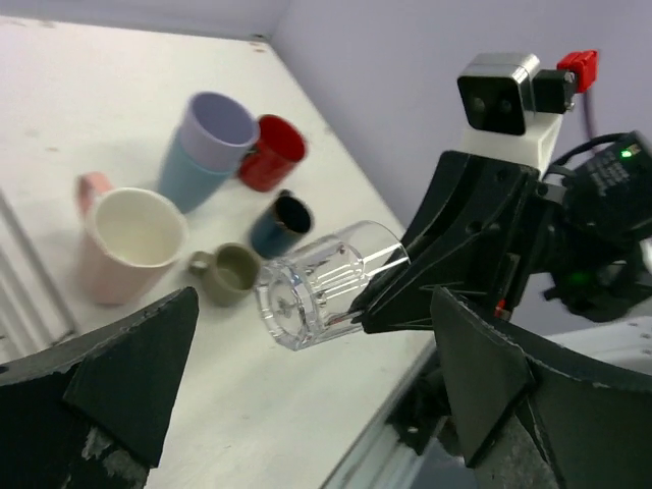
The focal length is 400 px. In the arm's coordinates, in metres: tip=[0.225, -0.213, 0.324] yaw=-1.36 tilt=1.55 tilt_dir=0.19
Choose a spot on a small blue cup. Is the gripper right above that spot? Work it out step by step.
Small blue cup: at (186, 182)
Where the gripper would land: (115, 464)
Offset right in the picture ≈ -0.028 m (measured parallel to the ground, though from here the point appears right of the landing spot)
Offset up in the picture ≈ 0.274 m
Picture right, in the arm's axes = (cos(yaw), sin(yaw)) = (cos(-1.36), sin(-1.36)) = (0.209, -0.978)
Picture up, in the arm's axes = (-sin(yaw), cos(yaw)) = (0.978, 0.209)
Move = offset right × picture right + offset up × picture up = -0.028 × (0.209, -0.978) + 0.274 × (0.978, 0.209) = (0.262, 0.085) m
Goal = tip + move = (0.225, -0.213) + (0.262, 0.085) = (0.487, -0.128) m
Distance to move = √(0.262² + 0.085²) = 0.275 m
Lined up (within 0.02 m)? 0.275 ≥ 0.02, so no
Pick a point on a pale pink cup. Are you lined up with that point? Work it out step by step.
Pale pink cup: at (134, 229)
Where the gripper would land: (115, 464)
Offset right in the picture ≈ -0.060 m (measured parallel to the ground, though from here the point appears right of the landing spot)
Offset up in the picture ≈ 0.185 m
Picture right, in the arm's axes = (cos(yaw), sin(yaw)) = (cos(-1.36), sin(-1.36)) = (0.209, -0.978)
Picture up, in the arm's axes = (-sin(yaw), cos(yaw)) = (0.978, 0.209)
Move = offset right × picture right + offset up × picture up = -0.060 × (0.209, -0.978) + 0.185 × (0.978, 0.209) = (0.168, 0.097) m
Goal = tip + move = (0.225, -0.213) + (0.168, 0.097) = (0.393, -0.116) m
Distance to move = √(0.168² + 0.097²) = 0.194 m
Lined up (within 0.02 m)? 0.194 ≥ 0.02, so no
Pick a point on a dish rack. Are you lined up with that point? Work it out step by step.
Dish rack: at (37, 321)
Where the gripper would land: (115, 464)
Offset right in the picture ≈ -0.103 m
Offset up in the picture ≈ 0.105 m
Picture right, in the arm's axes = (cos(yaw), sin(yaw)) = (cos(-1.36), sin(-1.36)) = (0.209, -0.978)
Picture up, in the arm's axes = (-sin(yaw), cos(yaw)) = (0.978, 0.209)
Move = offset right × picture right + offset up × picture up = -0.103 × (0.209, -0.978) + 0.105 × (0.978, 0.209) = (0.081, 0.123) m
Goal = tip + move = (0.225, -0.213) + (0.081, 0.123) = (0.306, -0.090) m
Distance to move = √(0.081² + 0.123²) = 0.147 m
Lined up (within 0.02 m)? 0.147 ≥ 0.02, so no
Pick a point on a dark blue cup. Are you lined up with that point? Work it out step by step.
Dark blue cup: at (286, 221)
Where the gripper would land: (115, 464)
Offset right in the picture ≈ 0.117 m
Offset up in the picture ≈ 0.314 m
Picture right, in the arm's axes = (cos(yaw), sin(yaw)) = (cos(-1.36), sin(-1.36)) = (0.209, -0.978)
Picture up, in the arm's axes = (-sin(yaw), cos(yaw)) = (0.978, 0.209)
Move = offset right × picture right + offset up × picture up = 0.117 × (0.209, -0.978) + 0.314 × (0.978, 0.209) = (0.332, -0.049) m
Goal = tip + move = (0.225, -0.213) + (0.332, -0.049) = (0.557, -0.262) m
Distance to move = √(0.332² + (-0.049)²) = 0.336 m
Lined up (within 0.02 m)? 0.336 ≥ 0.02, so no
